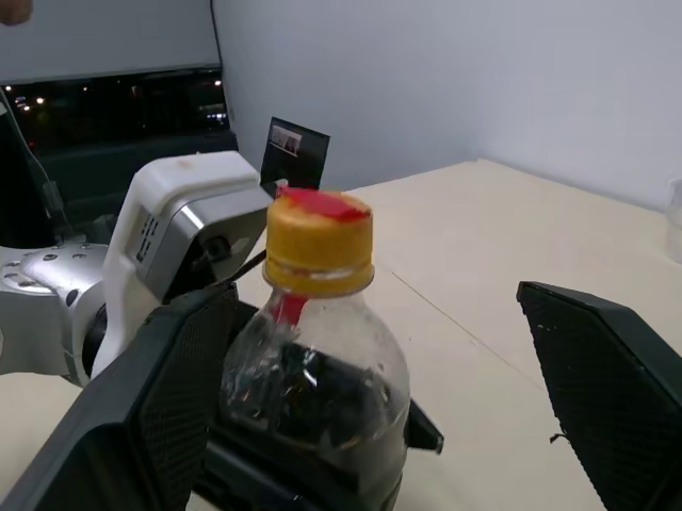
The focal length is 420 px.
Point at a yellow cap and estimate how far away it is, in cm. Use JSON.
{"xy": [318, 243], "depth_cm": 10.0}
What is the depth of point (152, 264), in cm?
13.0
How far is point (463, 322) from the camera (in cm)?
41.5
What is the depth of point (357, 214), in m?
0.10
